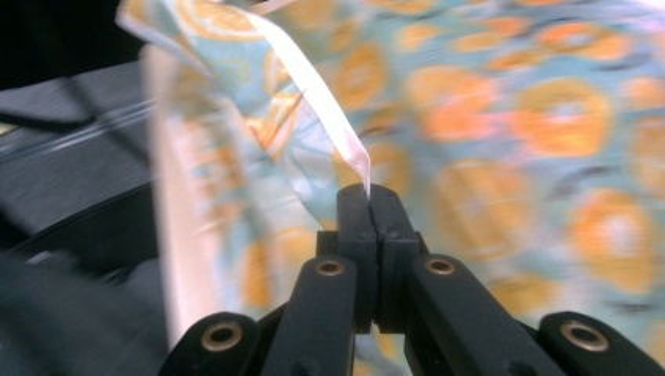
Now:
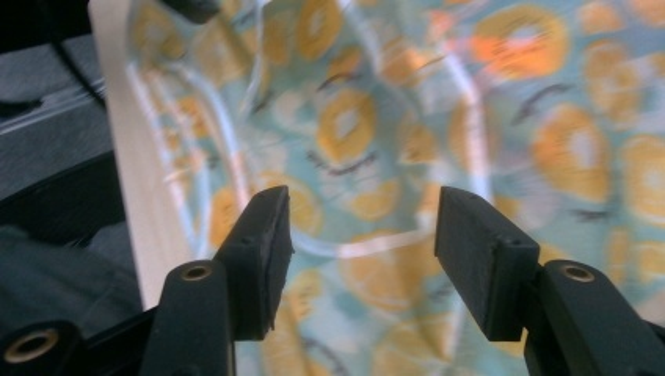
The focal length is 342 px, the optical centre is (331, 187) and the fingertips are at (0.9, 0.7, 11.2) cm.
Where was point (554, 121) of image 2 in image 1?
[591, 204]
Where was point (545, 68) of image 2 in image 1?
[585, 148]
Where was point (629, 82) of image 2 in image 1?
out of view
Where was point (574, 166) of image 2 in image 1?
[614, 253]
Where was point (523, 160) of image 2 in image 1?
[556, 239]
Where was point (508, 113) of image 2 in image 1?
[542, 190]
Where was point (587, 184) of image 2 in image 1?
[627, 273]
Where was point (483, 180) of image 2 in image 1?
[514, 256]
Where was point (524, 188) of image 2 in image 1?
[560, 271]
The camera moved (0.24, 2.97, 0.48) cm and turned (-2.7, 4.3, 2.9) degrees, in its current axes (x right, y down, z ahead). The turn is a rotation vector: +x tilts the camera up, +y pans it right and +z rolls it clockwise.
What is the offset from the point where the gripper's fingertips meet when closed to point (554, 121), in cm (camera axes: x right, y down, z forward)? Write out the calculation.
Same point in image 1: (591, 204)
Lens distortion: small
With the camera's turn undone = (591, 204) rotated by (2.7, -4.3, -2.9) degrees = (553, 176)
Disparity in y = 176 - 121 = 55 px
Pixels from centre = 176 - 187 = -11 px
Depth = (focal length · move down - pixels from centre · move ahead) / disparity = (342 · 2.97 - (-11) · 0.48) / 55 = (1015.74 - (-5.28)) / 55 = 1021.02 / 55 = 18.6 cm
Right of the camera = (x - centre x) · depth / focal length = (554 - 331) · 18.6 / 342 = 12.1 cm
Down from the camera = (y - centre y) · depth / focal length = (121 - 187) · 18.6 / 342 = -3.6 cm
From the fingertips = (right, down, depth) - fingertips = (12.1, -3.6, 18.6) - (0.9, 0.7, 11.2) = (11.2, -4.3, 7.4) cm
Would closing now pinch that exact spot? no
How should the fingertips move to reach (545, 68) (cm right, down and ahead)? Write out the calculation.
Same point in image 1: (585, 148)
Lens distortion: small
With the camera's turn undone = (585, 148) rotated by (2.7, -4.3, -2.9) degrees = (546, 122)
Disparity in y = 122 - 68 = 54 px
Pixels from centre = 122 - 187 = -65 px
Depth = (focal length · move down - pixels from centre · move ahead) / disparity = (342 · 2.97 - (-65) · 0.48) / 54 = (1015.74 - (-31.2)) / 54 = 1046.94 / 54 = 19.4 cm
Right of the camera ≈ 12.2 cm
Down from the camera ≈ -6.9 cm
From the fingertips = (right, down, depth) - fingertips = (12.2, -6.9, 19.4) - (0.9, 0.7, 11.2) = (11.3, -7.6, 8.2) cm
Would closing now pinch that exact spot? no
